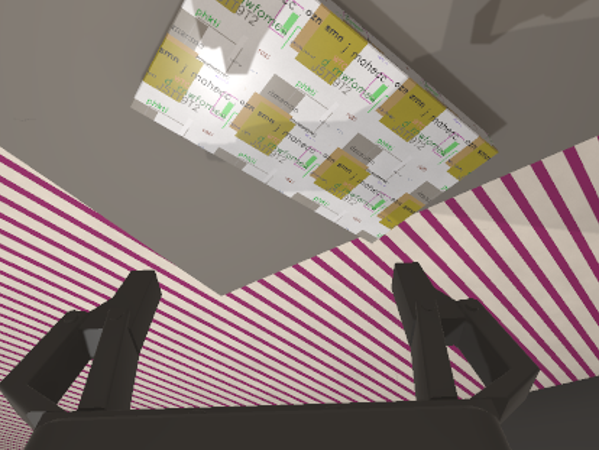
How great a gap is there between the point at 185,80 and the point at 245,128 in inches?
1.65

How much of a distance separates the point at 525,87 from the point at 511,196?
0.298 ft

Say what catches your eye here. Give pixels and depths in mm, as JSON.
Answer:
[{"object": "box", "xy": [304, 94], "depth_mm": 207}]

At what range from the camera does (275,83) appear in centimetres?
20.2

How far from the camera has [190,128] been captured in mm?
224

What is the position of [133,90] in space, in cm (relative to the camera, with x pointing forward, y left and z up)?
(23.0, 10.2, 8.3)

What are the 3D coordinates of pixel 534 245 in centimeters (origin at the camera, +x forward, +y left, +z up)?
(32.8, -19.7, -1.6)

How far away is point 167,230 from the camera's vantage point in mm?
324

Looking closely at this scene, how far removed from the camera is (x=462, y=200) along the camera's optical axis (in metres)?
0.292

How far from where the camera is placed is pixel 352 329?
437 millimetres

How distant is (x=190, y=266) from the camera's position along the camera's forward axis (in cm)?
36.0

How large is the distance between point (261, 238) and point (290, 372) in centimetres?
26.5

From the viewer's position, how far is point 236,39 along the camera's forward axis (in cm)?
18.5

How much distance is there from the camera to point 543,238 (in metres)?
0.321
